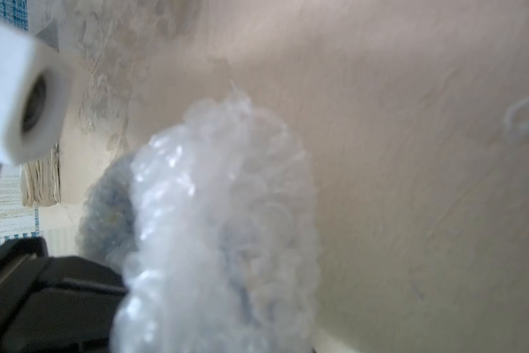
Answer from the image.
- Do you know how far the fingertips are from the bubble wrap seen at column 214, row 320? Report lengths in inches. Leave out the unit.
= 1.7
